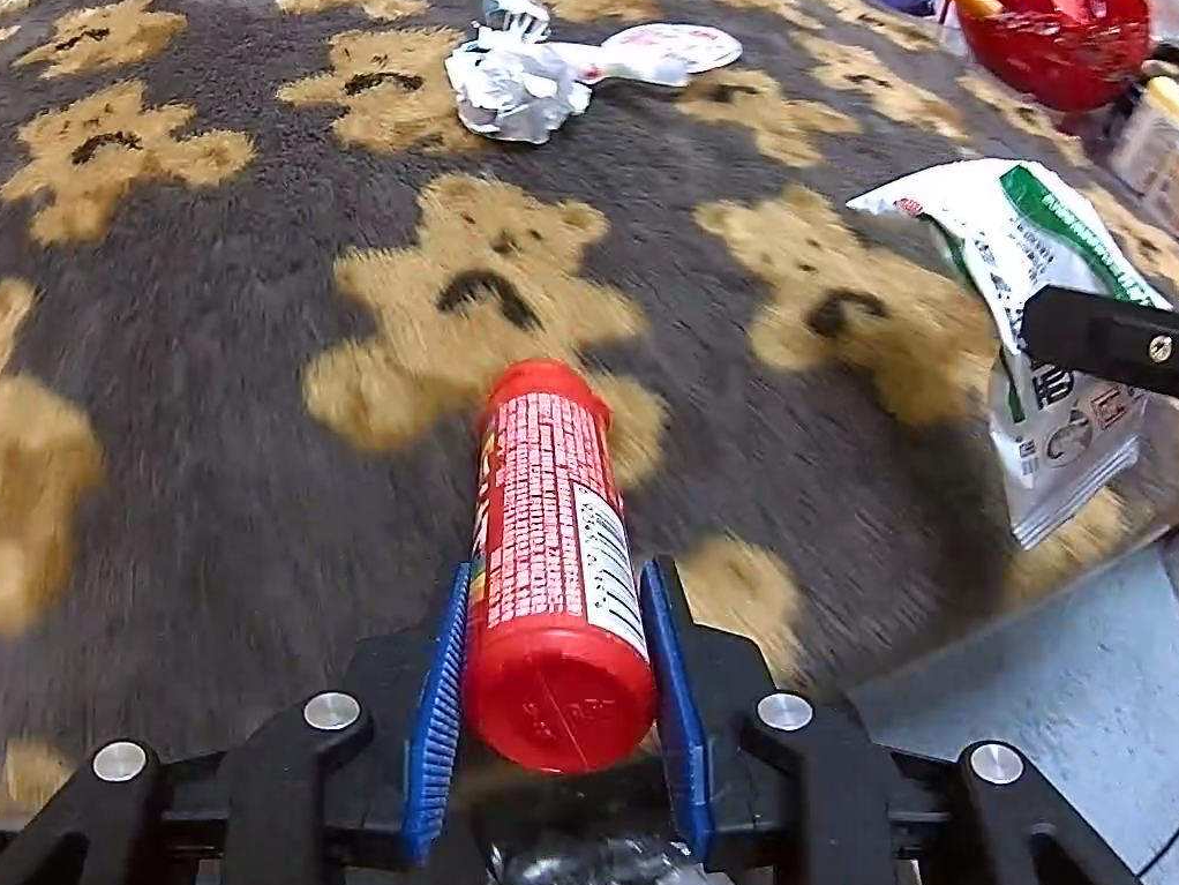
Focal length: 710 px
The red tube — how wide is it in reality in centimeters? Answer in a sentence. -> To fit around the red tube, the fingers should spread 2.4 centimeters.
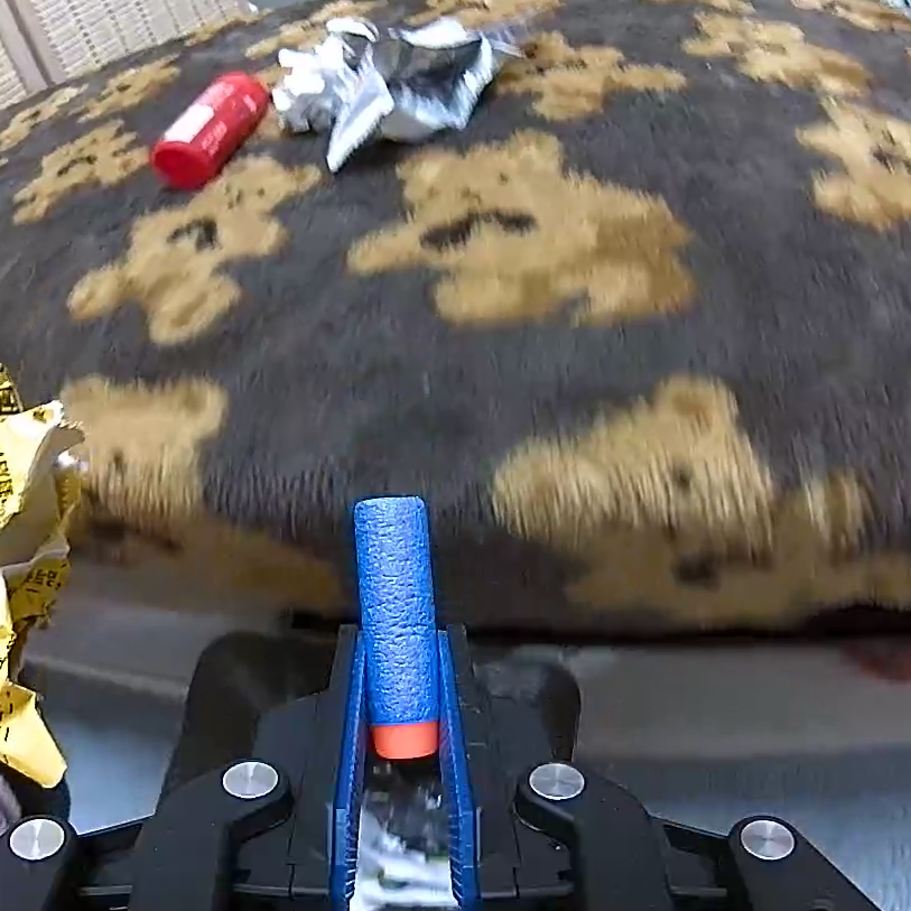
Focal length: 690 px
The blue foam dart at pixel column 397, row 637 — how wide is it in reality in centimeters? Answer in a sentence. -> To fit around the blue foam dart at pixel column 397, row 637, the fingers should spread 1.2 centimeters.
